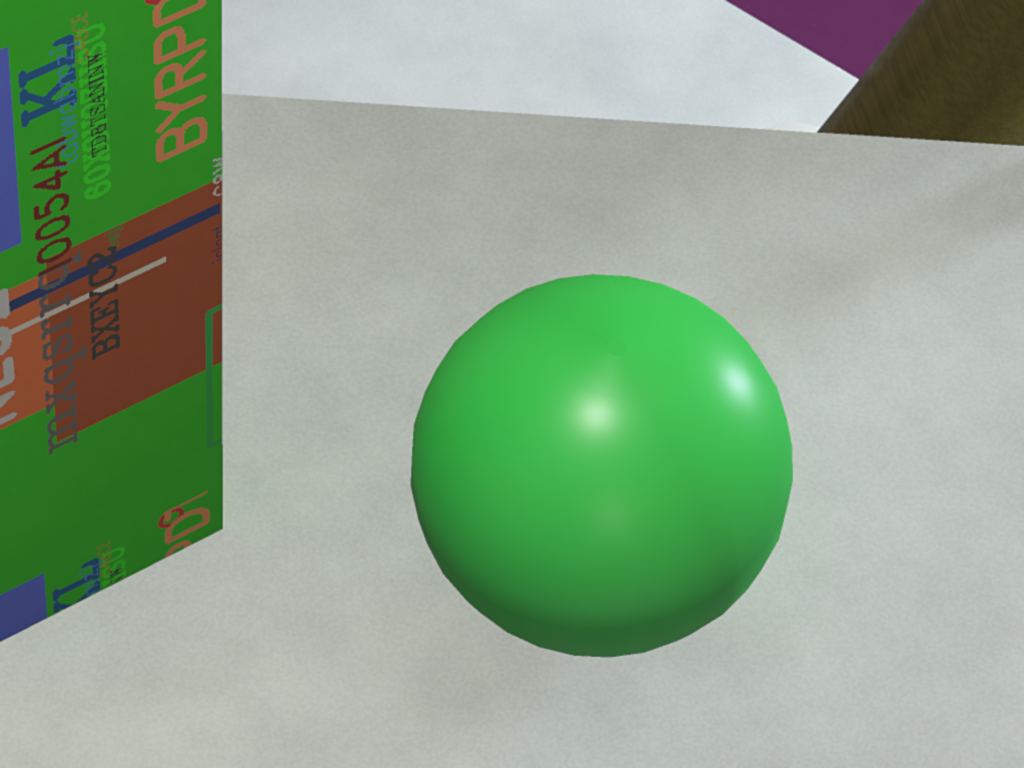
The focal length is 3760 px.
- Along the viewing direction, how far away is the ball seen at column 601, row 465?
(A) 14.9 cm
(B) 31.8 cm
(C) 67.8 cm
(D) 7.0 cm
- C
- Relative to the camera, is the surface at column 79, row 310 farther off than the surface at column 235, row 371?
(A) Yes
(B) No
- B
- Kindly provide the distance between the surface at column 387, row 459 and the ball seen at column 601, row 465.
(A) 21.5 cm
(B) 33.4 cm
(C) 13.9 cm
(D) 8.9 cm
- D
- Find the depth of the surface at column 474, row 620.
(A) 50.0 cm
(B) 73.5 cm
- B
